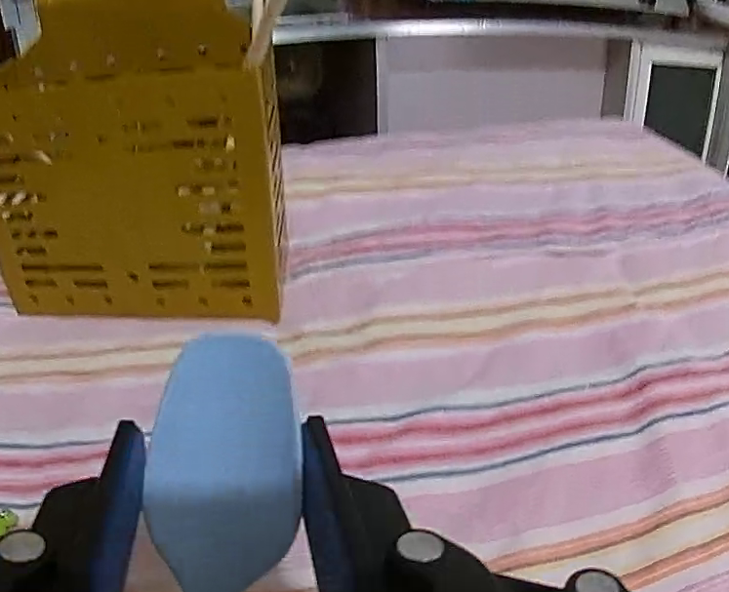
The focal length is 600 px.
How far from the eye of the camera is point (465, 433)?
0.777 ft

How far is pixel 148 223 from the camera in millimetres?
266

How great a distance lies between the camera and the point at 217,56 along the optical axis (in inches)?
11.50

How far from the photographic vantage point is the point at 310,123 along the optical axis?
1.199m

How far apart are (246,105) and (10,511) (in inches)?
7.40

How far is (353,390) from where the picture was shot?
25.5cm

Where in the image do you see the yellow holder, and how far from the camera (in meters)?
[128,204], 0.259 meters

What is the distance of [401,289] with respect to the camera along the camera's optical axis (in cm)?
31.5

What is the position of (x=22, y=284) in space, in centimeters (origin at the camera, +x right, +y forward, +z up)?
(-18.1, 28.4, 0.6)

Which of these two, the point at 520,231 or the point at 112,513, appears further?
the point at 520,231

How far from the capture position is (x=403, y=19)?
979 millimetres

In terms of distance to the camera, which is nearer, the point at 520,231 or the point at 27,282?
the point at 27,282

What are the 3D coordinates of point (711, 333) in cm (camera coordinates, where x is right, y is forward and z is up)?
(18.8, 28.2, -2.0)

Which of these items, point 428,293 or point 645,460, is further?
point 428,293

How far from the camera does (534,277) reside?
0.324 metres

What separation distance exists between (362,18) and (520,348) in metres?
0.878

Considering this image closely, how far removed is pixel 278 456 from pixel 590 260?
0.282 metres

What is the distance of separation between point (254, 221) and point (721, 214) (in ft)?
1.091
